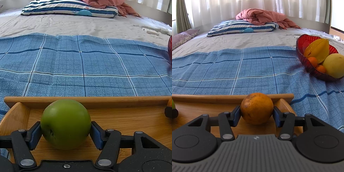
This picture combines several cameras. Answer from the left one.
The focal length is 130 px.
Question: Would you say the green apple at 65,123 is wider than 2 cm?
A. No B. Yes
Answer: B

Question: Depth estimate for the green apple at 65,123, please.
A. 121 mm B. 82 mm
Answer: A

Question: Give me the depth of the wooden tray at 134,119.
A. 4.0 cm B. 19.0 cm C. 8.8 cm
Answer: B

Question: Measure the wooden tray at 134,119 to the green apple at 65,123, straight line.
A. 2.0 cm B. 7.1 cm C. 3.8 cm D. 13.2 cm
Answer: D

